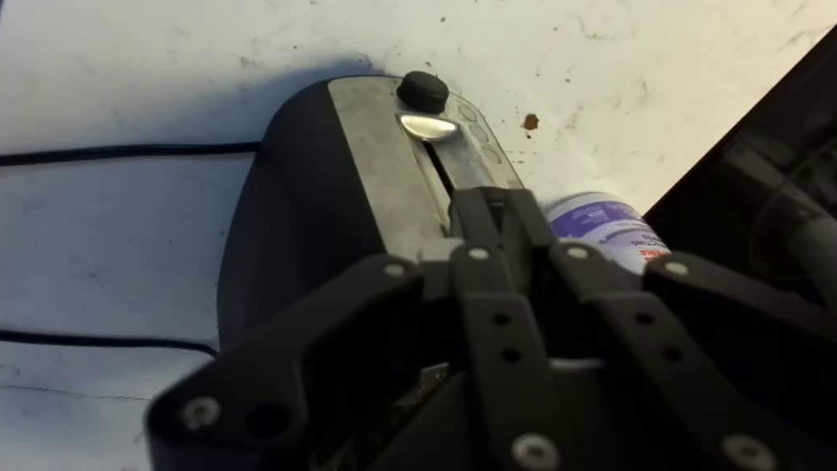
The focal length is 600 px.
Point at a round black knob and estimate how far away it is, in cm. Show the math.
Location: (422, 92)
Edges: (402, 81), (445, 103)
Size in pixels = sqrt((445 - 402)^2 + (103 - 81)^2) = 48 px
True size: about 2.7 cm
Depth = focal length * true size / size in pixels = 600 * 2.7 / 48 = 33.8 cm
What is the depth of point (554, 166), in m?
0.457
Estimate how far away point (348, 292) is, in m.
0.113
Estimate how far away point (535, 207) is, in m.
0.154
